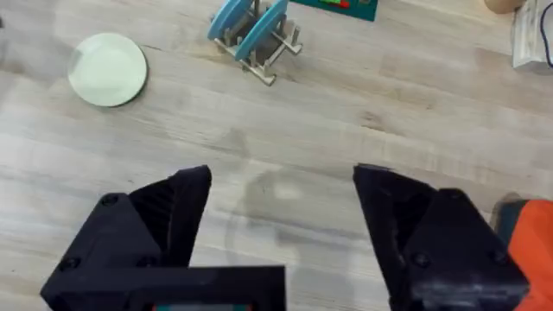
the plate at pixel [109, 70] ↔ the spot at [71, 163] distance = 15.3 cm
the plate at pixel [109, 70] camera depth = 48.9 cm
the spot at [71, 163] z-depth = 47.5 cm
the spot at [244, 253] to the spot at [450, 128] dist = 39.1 cm
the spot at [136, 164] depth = 48.2 cm
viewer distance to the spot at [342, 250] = 49.5 cm
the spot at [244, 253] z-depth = 48.4 cm
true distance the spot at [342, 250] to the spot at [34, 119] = 51.1 cm
